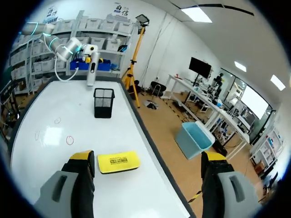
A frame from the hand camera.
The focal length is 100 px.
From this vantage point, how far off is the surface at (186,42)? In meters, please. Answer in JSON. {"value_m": 2.42}
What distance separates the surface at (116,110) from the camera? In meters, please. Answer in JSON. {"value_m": 0.43}
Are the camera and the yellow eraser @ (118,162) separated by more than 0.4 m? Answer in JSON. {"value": false}
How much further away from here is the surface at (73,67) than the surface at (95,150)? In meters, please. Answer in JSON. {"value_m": 1.02}
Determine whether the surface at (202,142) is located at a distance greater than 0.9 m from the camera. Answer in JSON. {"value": true}
